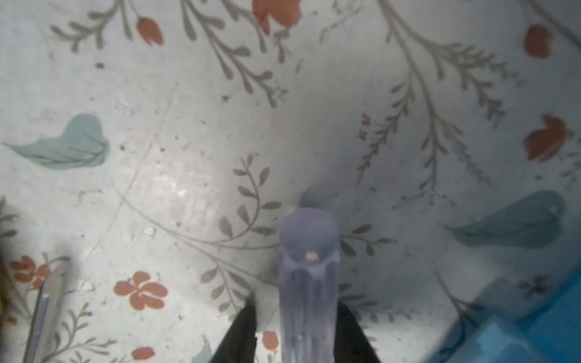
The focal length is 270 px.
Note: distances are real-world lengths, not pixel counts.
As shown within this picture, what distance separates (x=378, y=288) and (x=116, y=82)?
0.315ft

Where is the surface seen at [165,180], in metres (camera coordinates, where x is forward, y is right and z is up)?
(0.078, -0.036, 0.001)

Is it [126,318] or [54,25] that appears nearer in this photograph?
[54,25]

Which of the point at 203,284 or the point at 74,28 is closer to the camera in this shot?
the point at 74,28

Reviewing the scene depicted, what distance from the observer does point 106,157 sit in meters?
0.07

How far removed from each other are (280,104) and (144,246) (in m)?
0.06

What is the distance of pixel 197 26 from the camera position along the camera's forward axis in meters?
0.06

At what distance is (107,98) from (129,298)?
0.06 metres

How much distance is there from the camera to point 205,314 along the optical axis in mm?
98

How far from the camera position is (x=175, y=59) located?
6.5 centimetres

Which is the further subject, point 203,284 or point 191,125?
point 203,284

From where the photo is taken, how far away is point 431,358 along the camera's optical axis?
10.5 centimetres

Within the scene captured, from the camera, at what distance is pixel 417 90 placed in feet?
0.22

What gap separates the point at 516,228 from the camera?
0.266 ft

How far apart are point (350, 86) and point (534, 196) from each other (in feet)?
0.21

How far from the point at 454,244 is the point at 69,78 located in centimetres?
11.6

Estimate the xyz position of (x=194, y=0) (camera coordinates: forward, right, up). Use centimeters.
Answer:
(6.0, -2.2, 3.8)

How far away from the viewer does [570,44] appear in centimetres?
6.1

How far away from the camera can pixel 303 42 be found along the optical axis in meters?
0.06

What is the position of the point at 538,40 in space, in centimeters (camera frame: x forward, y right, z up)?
(6.1, 5.9, 3.1)

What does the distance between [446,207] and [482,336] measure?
1.75 inches
